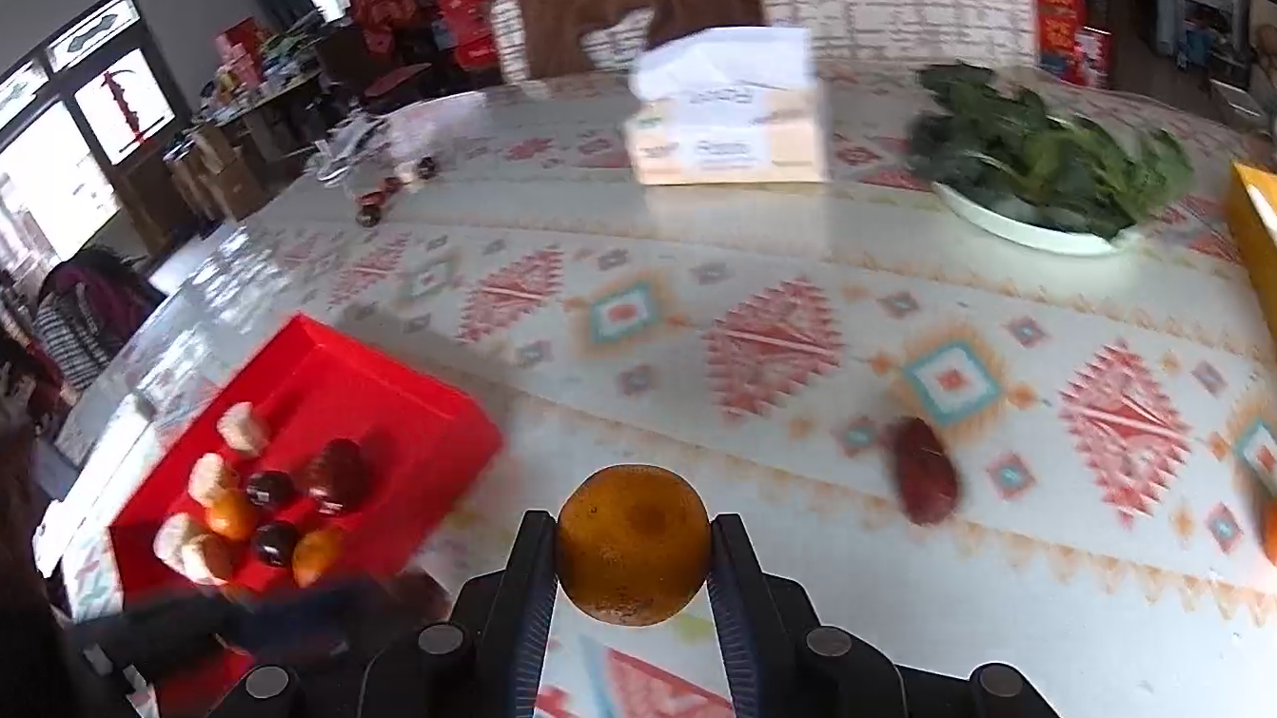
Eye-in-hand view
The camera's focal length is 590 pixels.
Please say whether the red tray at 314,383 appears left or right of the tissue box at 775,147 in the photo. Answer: left
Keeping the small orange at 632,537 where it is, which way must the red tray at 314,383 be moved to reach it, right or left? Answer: right
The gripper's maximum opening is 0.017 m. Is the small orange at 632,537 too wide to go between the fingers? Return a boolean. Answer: true
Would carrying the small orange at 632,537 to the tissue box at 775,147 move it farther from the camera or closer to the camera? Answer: farther
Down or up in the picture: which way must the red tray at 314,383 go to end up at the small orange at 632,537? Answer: down
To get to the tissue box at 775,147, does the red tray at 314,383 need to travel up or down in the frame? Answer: up
